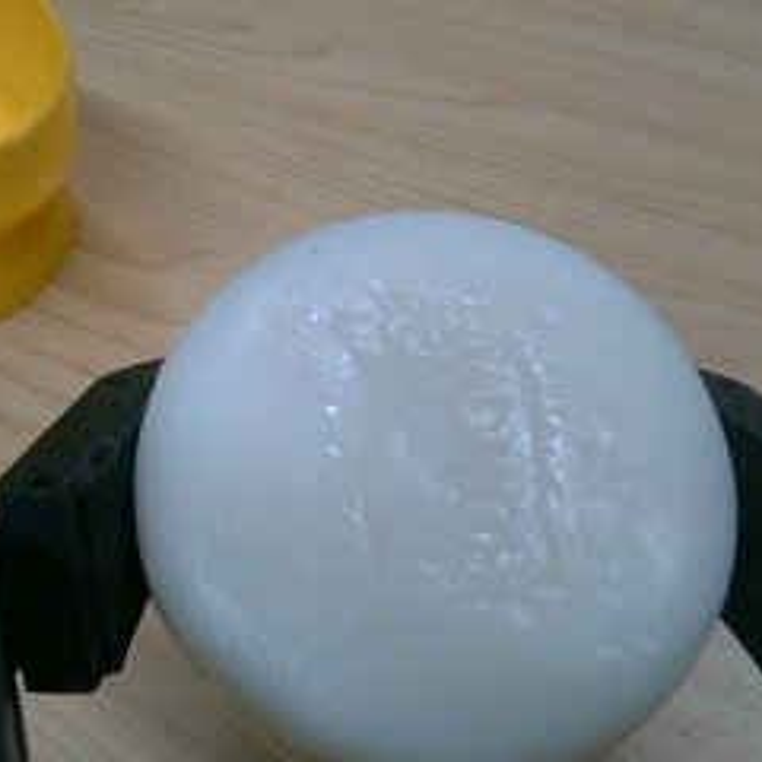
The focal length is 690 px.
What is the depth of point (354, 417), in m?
0.072
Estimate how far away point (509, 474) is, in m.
0.069
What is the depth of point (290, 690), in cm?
6.3
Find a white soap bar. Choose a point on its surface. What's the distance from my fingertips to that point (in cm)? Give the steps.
Where the fingertips would meet: at (409, 420), depth ~ 11.2 cm
White soap bar: at (436, 477), depth ~ 6.9 cm
Forward = object depth - fingertip depth = 6.9 - 11.2 = -4.3 cm
Right of the fingertips ~ -0.1 cm
Down from the fingertips ~ 0.3 cm
Distance = sqrt(forward**2 + right**2 + down**2) = sqrt((-4.3)**2 + (-0.1)**2 + 0.3**2) = 4.3 cm
